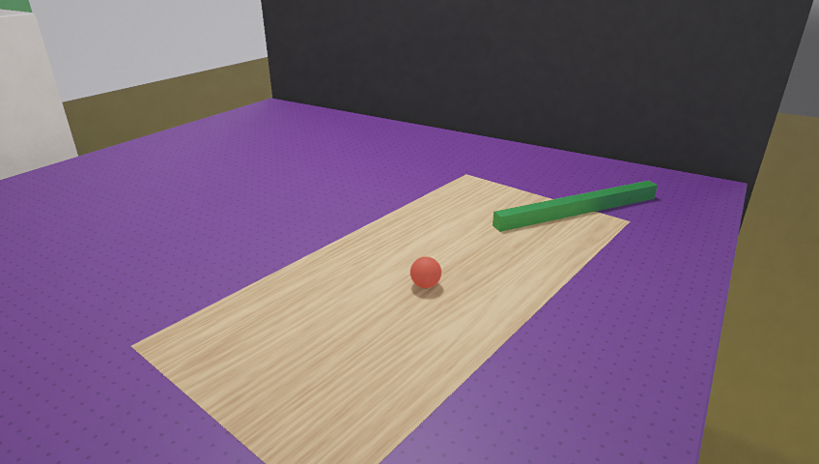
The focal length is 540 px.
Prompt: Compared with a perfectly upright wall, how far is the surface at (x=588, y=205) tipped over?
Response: 0°

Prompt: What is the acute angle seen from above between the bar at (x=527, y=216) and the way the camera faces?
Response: 67°

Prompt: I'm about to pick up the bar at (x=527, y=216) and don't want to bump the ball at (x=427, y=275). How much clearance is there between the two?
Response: 14 centimeters

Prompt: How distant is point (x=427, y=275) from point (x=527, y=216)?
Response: 20 centimeters

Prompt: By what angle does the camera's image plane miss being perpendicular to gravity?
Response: 62°

